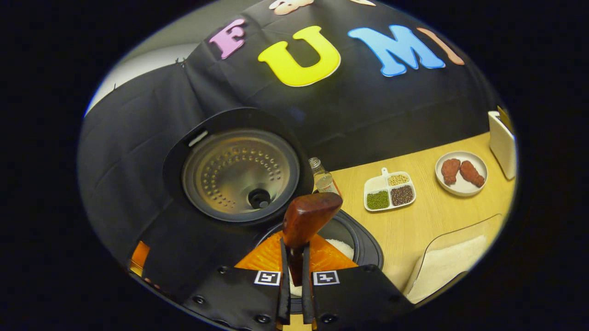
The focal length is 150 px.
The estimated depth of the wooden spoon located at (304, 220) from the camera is 7.9 centimeters.
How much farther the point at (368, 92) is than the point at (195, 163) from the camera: 28.0 centimeters.
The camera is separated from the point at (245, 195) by 26.1 centimeters.
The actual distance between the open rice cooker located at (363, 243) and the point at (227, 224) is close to 25.0 centimeters.
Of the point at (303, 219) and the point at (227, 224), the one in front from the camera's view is the point at (303, 219).
